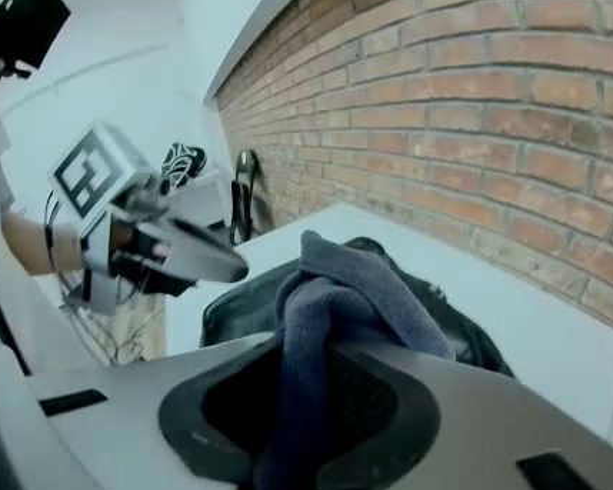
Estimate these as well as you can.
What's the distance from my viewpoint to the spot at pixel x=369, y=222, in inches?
23.7 in

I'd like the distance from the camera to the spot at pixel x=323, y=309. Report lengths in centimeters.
9.6 cm

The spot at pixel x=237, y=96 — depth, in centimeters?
126.8 cm

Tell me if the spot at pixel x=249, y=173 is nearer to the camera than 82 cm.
no

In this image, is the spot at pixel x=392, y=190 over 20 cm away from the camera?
yes

